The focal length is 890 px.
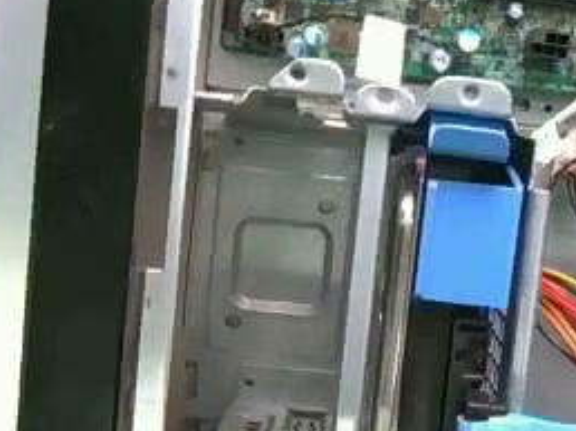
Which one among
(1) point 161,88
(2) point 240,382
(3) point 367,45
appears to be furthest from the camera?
(2) point 240,382

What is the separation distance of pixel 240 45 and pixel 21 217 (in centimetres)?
11.3

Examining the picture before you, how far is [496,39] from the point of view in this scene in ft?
1.062

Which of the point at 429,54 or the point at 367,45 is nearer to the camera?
the point at 367,45

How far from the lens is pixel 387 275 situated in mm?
199

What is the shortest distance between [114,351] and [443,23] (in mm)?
197

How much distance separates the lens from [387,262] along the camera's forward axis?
0.653ft

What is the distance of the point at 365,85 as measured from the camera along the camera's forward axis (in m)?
0.188

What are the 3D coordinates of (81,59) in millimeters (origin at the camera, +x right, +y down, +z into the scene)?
(-38, -30, 176)

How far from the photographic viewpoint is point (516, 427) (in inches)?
7.26

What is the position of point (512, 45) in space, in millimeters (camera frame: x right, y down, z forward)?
(84, -64, 323)

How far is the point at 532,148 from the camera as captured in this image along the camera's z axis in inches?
7.59

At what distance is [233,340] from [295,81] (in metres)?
0.187

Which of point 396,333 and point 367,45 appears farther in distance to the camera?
point 367,45

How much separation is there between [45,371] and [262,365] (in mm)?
182

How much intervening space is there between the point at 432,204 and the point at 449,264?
14mm

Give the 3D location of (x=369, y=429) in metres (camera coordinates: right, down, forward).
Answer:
(0.019, 0.049, 0.203)

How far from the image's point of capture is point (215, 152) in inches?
13.88

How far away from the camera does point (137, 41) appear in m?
0.175

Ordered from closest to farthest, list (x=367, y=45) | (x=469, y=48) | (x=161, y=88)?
(x=161, y=88) → (x=367, y=45) → (x=469, y=48)

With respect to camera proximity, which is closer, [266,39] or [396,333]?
[396,333]

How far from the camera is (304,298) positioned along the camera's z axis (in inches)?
13.97

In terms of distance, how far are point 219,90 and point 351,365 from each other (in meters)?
0.172
